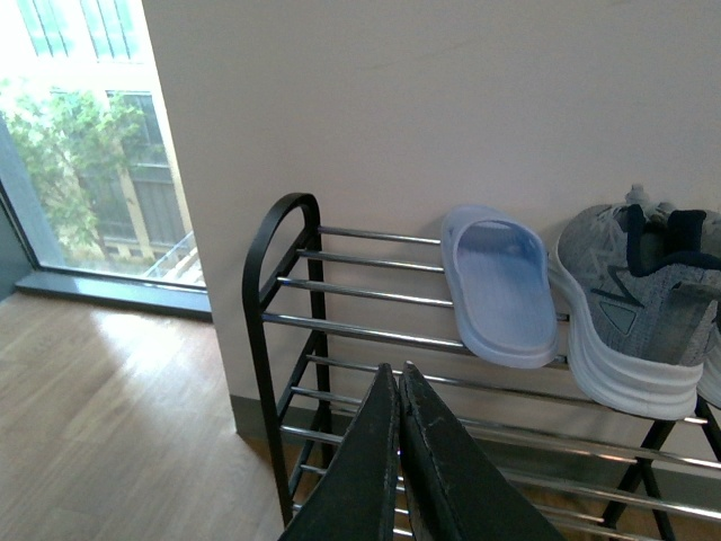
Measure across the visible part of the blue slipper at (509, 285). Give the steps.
Physical size ≈ 8.7 cm
Endpoints: (451, 295), (548, 279)
Size in the image = sqrt((548 - 451)^2 + (295 - 279)^2) = 98 px
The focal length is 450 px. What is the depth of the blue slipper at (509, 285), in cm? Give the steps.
Distance = focal length * physical size / size in the image = 450 * 8.7 / 98 = 39.9 cm
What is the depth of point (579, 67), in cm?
42.4
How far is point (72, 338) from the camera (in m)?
1.230
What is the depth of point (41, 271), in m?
1.466
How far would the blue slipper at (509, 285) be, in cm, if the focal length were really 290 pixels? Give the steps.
Distance = focal length * physical size / size in the image = 290 * 8.7 / 98 = 25.7 cm
